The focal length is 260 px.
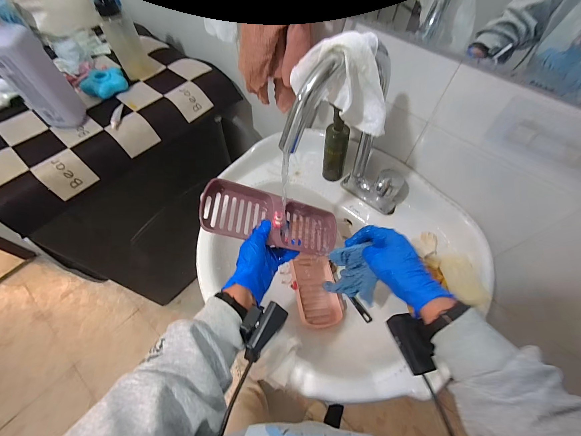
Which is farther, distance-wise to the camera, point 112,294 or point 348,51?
point 112,294

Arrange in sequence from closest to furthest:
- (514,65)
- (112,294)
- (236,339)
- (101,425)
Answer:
(101,425) < (236,339) < (514,65) < (112,294)

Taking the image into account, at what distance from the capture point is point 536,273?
52.2cm

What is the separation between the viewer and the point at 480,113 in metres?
0.39

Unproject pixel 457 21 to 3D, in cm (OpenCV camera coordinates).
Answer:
(27.2, -32.0, 42.6)

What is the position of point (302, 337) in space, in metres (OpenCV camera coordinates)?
(0.023, 0.234, 0.510)

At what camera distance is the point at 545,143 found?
1.148ft

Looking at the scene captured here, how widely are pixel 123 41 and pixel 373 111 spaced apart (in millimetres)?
645

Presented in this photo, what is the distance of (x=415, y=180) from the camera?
1.721 ft

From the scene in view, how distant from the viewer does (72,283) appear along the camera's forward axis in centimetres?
123.1

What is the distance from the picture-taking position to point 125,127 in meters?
0.59

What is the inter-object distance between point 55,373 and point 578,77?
1880 millimetres

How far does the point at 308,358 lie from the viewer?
457mm

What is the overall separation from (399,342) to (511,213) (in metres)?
0.36

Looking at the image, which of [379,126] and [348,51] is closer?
[348,51]

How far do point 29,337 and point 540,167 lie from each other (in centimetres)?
174.6

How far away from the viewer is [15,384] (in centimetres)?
100.0

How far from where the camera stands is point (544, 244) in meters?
0.47

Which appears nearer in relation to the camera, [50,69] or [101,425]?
[101,425]

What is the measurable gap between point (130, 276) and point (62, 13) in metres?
0.78

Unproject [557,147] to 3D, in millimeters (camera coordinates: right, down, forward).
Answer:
(352, -93, 344)

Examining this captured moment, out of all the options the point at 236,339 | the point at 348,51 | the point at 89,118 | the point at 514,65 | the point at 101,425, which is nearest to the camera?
the point at 101,425

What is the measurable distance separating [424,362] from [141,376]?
309mm
